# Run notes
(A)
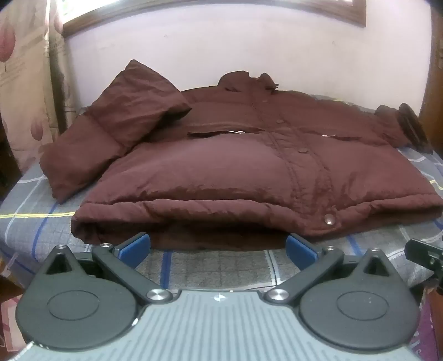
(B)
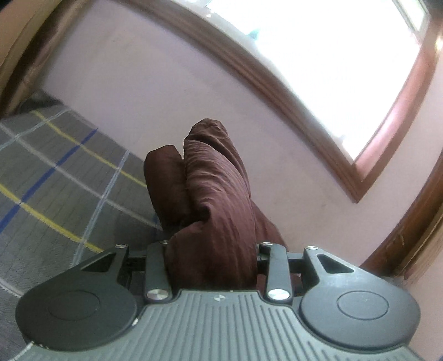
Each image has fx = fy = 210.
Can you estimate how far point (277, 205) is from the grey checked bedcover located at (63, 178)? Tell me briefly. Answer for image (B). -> Estimated: 59.4 centimeters.
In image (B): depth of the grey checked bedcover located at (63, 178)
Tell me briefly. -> It's roughly 25.7 centimeters from the lens.
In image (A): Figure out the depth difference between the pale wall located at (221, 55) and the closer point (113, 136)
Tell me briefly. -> About 26.8 centimeters further away.
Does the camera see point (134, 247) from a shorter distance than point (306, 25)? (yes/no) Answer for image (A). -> Yes.
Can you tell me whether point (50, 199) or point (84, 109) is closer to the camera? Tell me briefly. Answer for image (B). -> Point (50, 199) is in front.
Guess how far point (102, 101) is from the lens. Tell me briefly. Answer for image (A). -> Estimated at 36.1 centimeters.
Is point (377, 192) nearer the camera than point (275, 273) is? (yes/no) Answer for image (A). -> No.
